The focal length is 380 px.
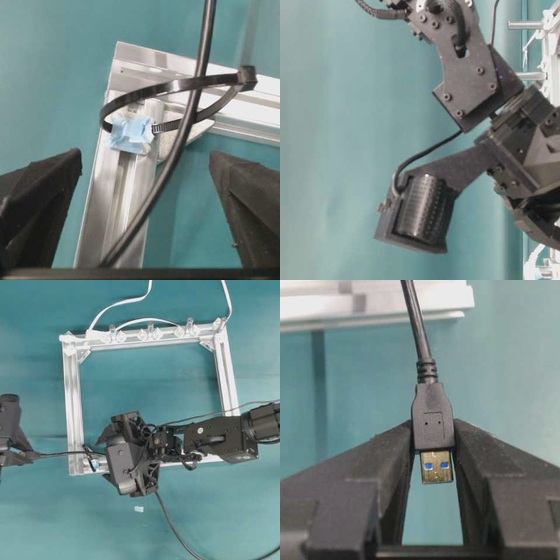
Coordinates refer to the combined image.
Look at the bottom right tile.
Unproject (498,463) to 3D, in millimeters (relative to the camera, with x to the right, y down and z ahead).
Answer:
(18, 10, 90)

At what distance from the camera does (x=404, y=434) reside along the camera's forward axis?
121 millimetres

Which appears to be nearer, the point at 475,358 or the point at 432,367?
the point at 432,367

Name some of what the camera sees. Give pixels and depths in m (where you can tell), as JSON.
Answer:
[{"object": "wire", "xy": [416, 323]}, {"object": "USB plug", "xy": [433, 425], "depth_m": 0.129}]

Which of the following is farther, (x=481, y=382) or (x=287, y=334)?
(x=481, y=382)

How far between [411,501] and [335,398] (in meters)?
0.075

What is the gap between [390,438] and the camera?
4.54 inches

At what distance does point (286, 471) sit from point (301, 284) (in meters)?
0.100

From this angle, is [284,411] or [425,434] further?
[284,411]

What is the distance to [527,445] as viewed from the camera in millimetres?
240

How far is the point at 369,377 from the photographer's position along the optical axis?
22.2cm

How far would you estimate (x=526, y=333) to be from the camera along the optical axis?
9.44 inches

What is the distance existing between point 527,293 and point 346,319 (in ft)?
0.384

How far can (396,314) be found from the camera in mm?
202

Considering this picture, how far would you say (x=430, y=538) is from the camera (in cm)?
22.9

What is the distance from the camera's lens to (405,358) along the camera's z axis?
8.88 inches

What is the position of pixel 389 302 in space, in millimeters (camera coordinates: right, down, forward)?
(-16, -60, 195)

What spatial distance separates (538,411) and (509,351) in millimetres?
42
